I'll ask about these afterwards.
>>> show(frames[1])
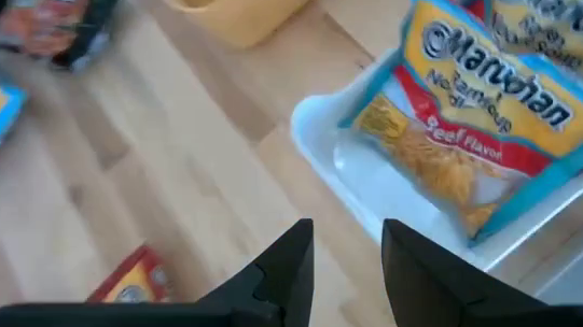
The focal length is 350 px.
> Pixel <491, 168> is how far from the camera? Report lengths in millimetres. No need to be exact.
195 mm
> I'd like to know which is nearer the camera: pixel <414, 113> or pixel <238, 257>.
Pixel <414, 113>
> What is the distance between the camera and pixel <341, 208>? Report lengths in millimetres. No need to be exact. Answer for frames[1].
274 mm
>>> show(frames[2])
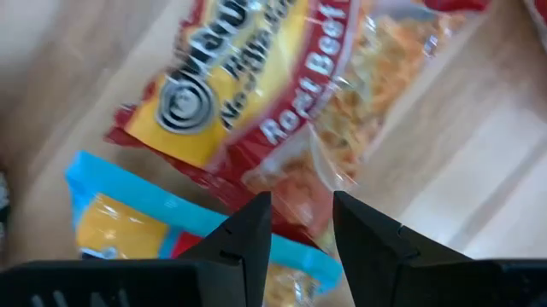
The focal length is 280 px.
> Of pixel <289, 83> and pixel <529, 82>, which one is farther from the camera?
Pixel <529, 82>
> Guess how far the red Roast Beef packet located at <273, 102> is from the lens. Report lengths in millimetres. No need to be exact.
101 mm
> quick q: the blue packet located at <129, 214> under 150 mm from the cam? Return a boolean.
True
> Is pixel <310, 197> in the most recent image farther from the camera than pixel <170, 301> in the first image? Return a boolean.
False
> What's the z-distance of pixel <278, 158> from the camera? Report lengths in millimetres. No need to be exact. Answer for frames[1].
301 mm
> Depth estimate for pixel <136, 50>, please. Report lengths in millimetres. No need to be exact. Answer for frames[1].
379 mm
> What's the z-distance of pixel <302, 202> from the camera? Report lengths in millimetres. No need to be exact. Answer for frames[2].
112 mm
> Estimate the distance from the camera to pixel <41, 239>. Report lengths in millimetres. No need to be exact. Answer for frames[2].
135 mm
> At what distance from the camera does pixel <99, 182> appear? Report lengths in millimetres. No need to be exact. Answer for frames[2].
99 mm
